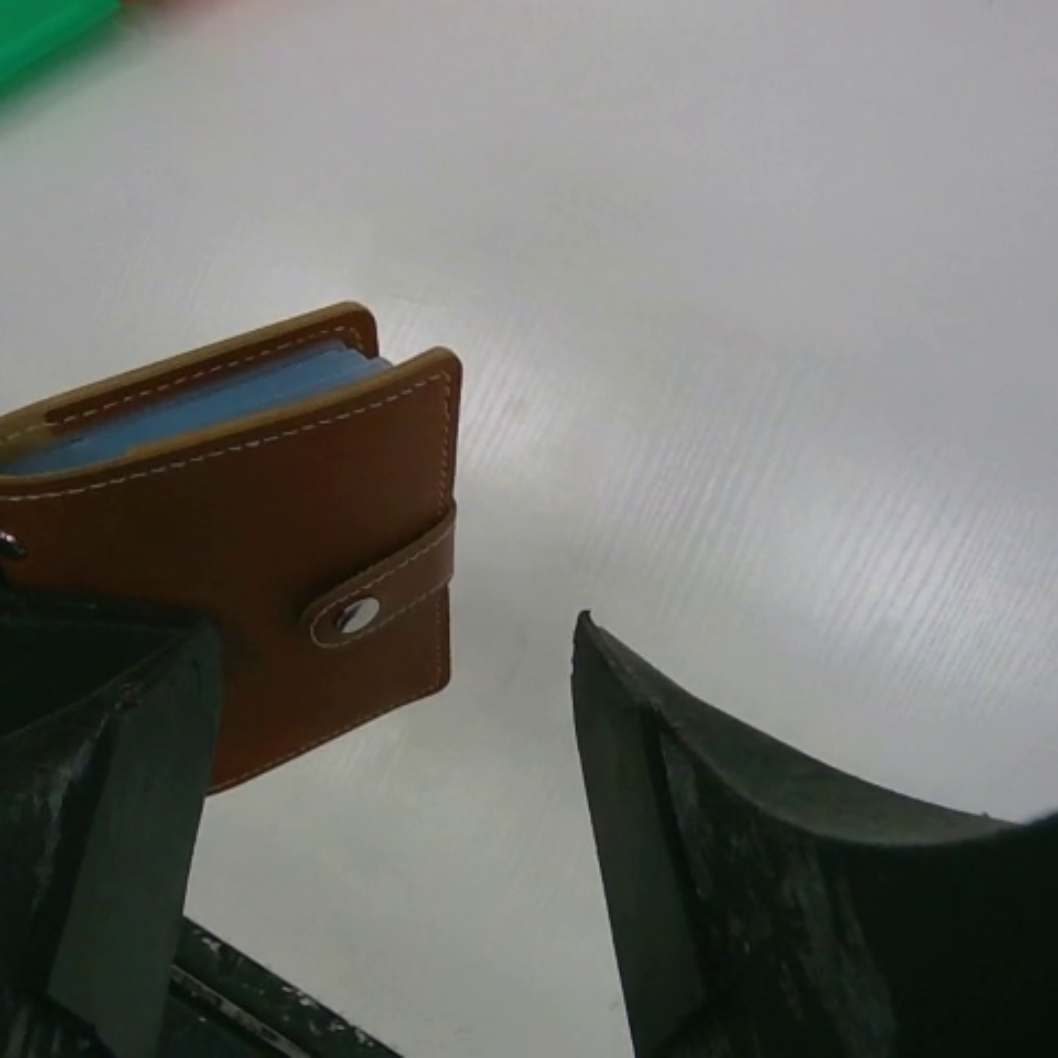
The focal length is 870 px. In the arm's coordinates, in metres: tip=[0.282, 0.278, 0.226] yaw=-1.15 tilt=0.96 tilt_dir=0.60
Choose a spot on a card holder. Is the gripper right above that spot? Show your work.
Card holder: pixel (294, 519)
Spot straight below the gripper: (461, 633)
Error right in the image ~ -0.017 m
Error up in the image ~ 0.023 m
Image right, in the arm's axes = (cos(yaw), sin(yaw)) = (cos(-1.15), sin(-1.15)) = (0.408, -0.913)
Image up, in the arm's axes = (-sin(yaw), cos(yaw)) = (0.913, 0.408)
Move = error right * image right + error up * image up = -0.017 * (0.408, -0.913) + 0.023 * (0.913, 0.408) = (0.014, 0.025) m
Target = tip + move = (0.282, 0.278) + (0.014, 0.025) = (0.296, 0.303) m
Distance to move = sqrt(0.014**2 + 0.025**2) = 0.029 m
Lined up (within 0.02 m)? 0.029 >= 0.02, so no
